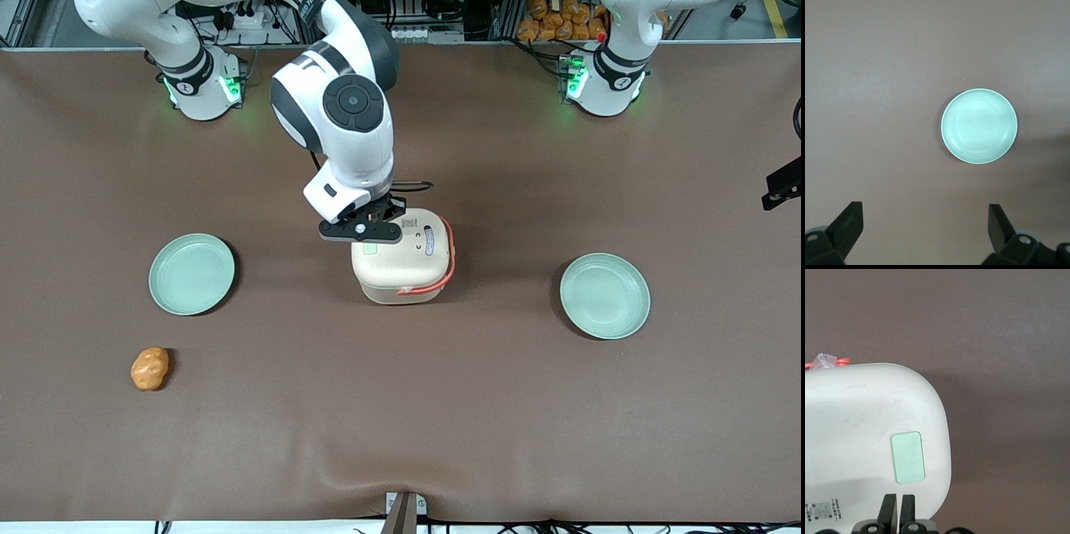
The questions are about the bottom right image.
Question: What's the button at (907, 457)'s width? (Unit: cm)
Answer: 3 centimeters

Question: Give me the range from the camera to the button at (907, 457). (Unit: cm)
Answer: Depth: 21 centimeters.

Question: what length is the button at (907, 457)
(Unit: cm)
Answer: close to 4 centimeters

